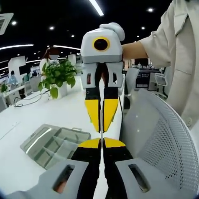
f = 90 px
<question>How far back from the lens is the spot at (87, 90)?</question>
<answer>139 mm</answer>
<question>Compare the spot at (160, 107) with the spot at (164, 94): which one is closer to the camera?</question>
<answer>The spot at (160, 107)</answer>
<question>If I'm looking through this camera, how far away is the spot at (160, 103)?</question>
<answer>177 mm</answer>
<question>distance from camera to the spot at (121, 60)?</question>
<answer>159 mm</answer>
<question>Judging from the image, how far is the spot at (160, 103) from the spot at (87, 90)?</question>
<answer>174 mm</answer>
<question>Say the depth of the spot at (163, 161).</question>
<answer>98 mm</answer>
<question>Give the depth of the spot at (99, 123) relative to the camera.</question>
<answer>118 mm</answer>
